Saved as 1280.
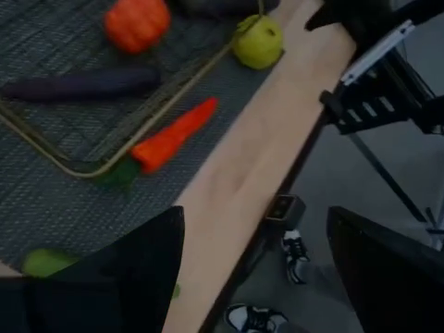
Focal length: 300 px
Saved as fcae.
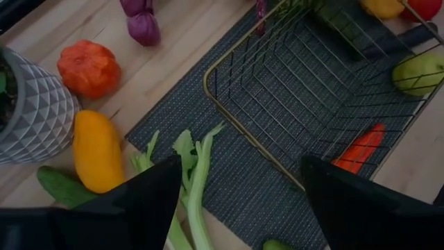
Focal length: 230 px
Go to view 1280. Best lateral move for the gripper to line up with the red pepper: left.
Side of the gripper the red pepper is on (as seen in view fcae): right
